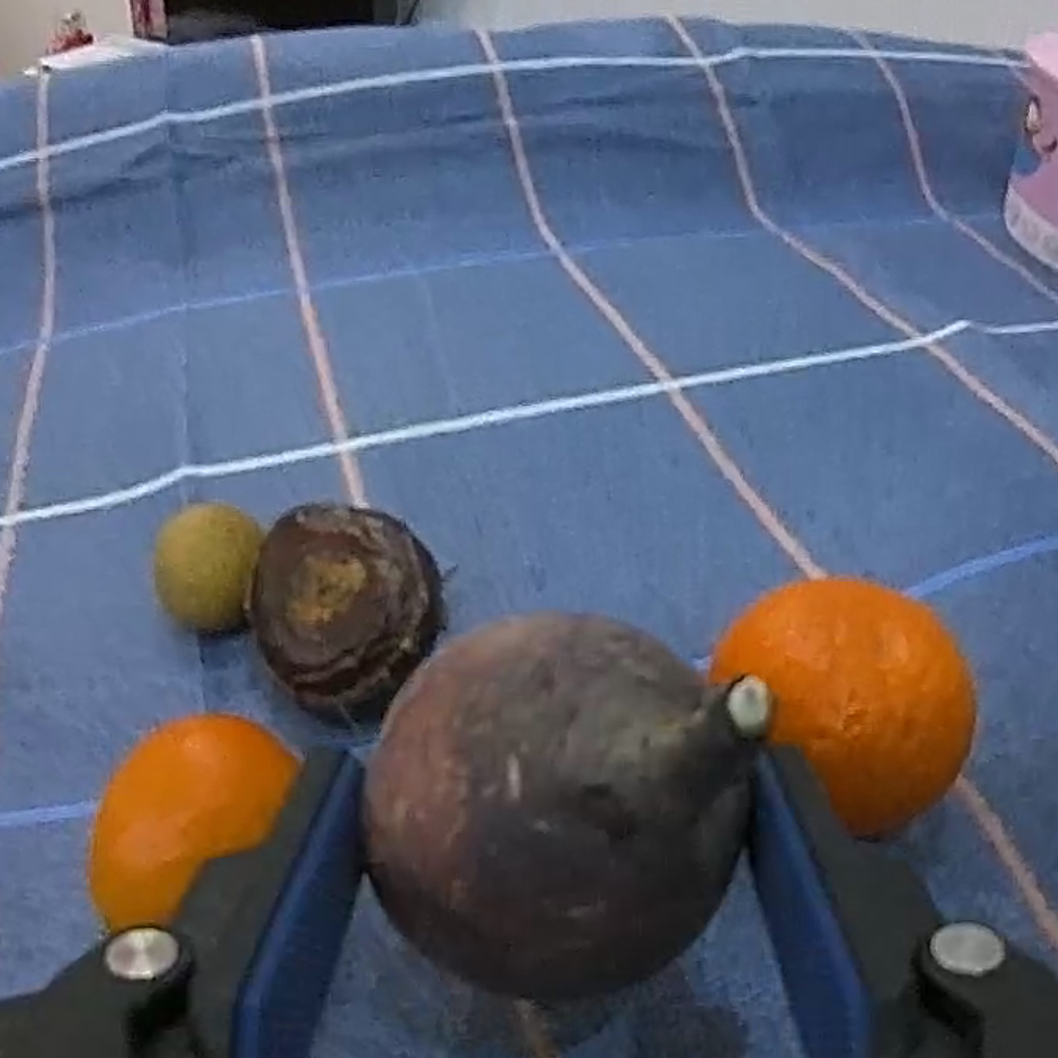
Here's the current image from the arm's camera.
In a pixel editor, which arrow, left or right, would you hold to drag a marker placed on the dark purple round fruit at <560, 826> over to the dark brown fruit at <344, 605>?
[a] right [b] left
Answer: b
As the camera sees it, on which side, left or right, is the large orange at <856, 698> free to be touched without a sideways swipe also catching the small yellowish fruit at <207, 563>?
[a] left [b] right
Answer: b
Does the right half of the photo contain less or more of the dark brown fruit at <344, 605> than the left half?
[a] more [b] less
Answer: b
